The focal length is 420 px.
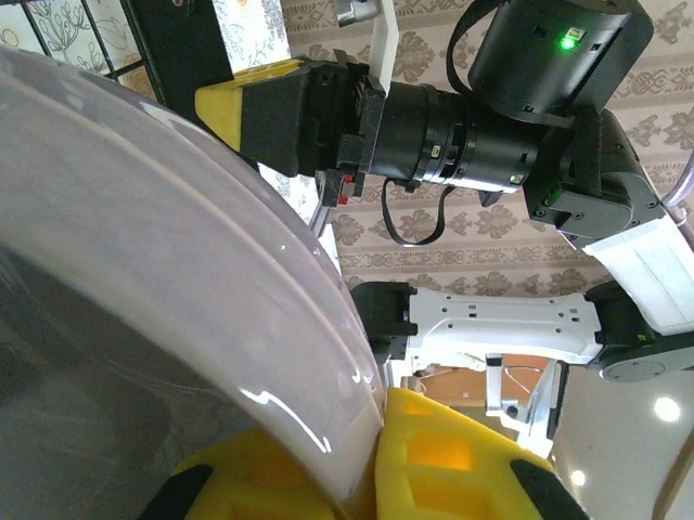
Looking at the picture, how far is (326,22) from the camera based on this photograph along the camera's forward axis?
594 mm

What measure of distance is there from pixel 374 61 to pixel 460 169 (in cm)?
8.0

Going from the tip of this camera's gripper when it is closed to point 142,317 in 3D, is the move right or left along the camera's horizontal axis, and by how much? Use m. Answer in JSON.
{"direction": "left", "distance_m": 0.025}

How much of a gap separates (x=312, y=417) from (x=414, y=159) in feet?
0.68

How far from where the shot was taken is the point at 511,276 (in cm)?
80.5

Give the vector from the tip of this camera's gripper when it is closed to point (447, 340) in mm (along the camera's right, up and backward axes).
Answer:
(99, -49, -347)

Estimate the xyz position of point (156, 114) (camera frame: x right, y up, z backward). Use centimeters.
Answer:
(-2.9, 2.2, -6.4)

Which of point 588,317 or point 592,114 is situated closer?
point 592,114

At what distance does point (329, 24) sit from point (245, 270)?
2.085 feet

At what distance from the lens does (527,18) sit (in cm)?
19.3

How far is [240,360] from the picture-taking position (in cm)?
5.1

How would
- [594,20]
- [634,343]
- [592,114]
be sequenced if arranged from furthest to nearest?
[634,343]
[592,114]
[594,20]

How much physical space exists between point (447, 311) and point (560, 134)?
0.24 m

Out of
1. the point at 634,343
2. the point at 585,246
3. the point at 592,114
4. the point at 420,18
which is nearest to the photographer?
the point at 592,114

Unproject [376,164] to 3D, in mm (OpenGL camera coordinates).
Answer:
(15, 57, -248)

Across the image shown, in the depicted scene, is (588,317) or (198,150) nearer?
(198,150)

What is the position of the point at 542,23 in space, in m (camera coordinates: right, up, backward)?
(0.087, 0.108, -0.190)

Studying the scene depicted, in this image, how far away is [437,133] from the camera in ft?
0.79

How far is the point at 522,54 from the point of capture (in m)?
0.20

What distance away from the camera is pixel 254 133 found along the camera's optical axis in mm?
231

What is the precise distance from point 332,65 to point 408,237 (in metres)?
0.57

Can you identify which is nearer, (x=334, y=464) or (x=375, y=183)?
(x=334, y=464)

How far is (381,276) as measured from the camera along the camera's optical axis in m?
0.84

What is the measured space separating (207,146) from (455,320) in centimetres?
40.3

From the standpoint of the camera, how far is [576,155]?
0.23m

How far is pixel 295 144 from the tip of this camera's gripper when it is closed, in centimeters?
17.6

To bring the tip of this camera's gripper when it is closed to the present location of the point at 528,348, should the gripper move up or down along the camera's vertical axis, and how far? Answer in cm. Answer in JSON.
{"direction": "down", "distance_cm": 5.8}
